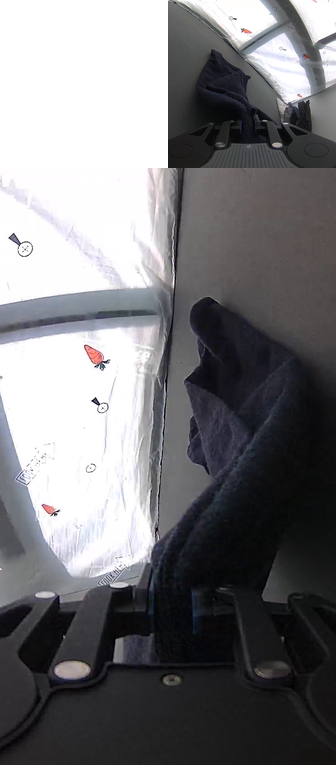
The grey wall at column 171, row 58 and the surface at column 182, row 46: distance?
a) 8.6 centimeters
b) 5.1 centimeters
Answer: a
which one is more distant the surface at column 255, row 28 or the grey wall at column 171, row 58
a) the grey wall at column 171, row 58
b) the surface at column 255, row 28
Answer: b
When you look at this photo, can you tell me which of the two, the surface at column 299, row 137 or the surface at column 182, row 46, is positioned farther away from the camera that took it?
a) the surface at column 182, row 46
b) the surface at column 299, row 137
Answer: a
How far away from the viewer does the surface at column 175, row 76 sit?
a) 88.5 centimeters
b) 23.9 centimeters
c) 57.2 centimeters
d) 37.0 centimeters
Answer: b
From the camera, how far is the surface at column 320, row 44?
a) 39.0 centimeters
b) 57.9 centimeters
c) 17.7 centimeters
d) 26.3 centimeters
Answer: b
